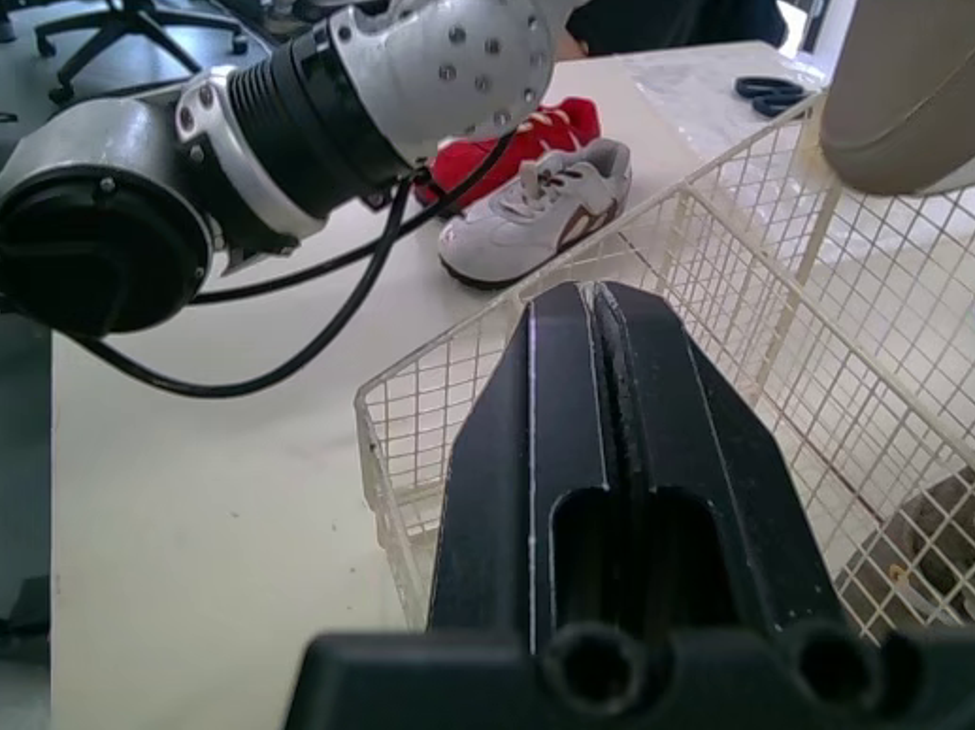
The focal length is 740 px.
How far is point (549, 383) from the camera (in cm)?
7.1
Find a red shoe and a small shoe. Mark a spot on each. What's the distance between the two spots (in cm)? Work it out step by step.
Red shoe: pixel (566, 127), depth ≈ 57.9 cm
Small shoe: pixel (566, 193), depth ≈ 51.9 cm
Gap in the image plane ≈ 5.9 cm
Depth gap = 57.9 - 51.9 = 6.0 cm
Distance = √(gap in the image plane² + depth gap²) = √(5.9² + 6.0²) = 8.4 cm
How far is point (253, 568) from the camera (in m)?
0.34
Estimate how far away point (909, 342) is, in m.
0.49
